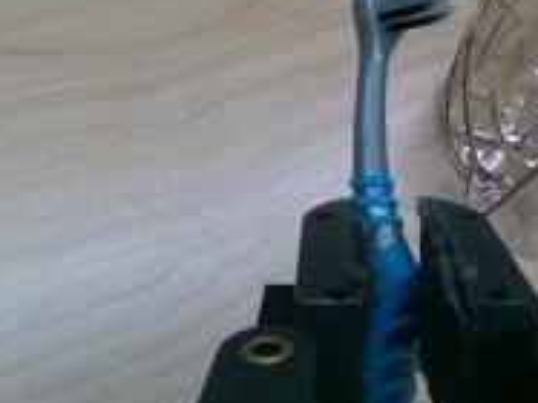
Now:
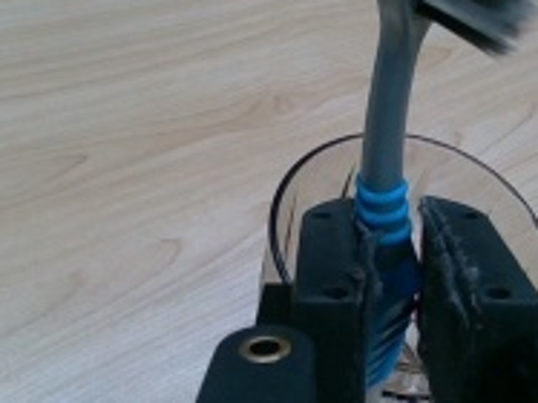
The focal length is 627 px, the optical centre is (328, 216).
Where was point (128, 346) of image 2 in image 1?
[311, 61]
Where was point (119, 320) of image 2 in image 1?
[302, 36]
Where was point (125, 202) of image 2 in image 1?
out of view
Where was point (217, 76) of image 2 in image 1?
out of view
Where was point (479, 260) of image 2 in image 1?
on the gripper
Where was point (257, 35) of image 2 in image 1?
out of view
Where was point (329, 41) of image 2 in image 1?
out of view
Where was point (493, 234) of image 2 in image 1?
on the gripper
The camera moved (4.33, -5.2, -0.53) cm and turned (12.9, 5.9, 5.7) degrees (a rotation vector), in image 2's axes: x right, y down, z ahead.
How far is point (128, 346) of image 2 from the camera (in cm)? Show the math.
Same point in image 1: (311, 61)
Lens distortion: small
Corrected for the turn = (311, 61) rotated by (-12.9, -5.9, -5.7) degrees = (239, 210)
Disparity in y = 210 - 346 = -136 px
Pixels from centre = 210 - 216 = -6 px
Depth = (focal length * move down - pixels from centre * move ahead) / disparity = (627 * (-5.2) - (-6) * (-0.53)) / (-136) = (-3260.4 - 3.18) / (-136) = -3263.58 / (-136) = 24.0 cm
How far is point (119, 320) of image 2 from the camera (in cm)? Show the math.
Same point in image 1: (302, 36)
Lens distortion: small
Corrected for the turn = (302, 36) rotated by (-12.9, -5.9, -5.7) degrees = (228, 187)
Disparity in y = 187 - 320 = -133 px
Pixels from centre = 187 - 216 = -29 px
Depth = (focal length * move down - pixels from centre * move ahead) / disparity = (627 * (-5.2) - (-29) * (-0.53)) / (-133) = (-3260.4 - 15.37) / (-133) = -3275.77 / (-133) = 24.6 cm
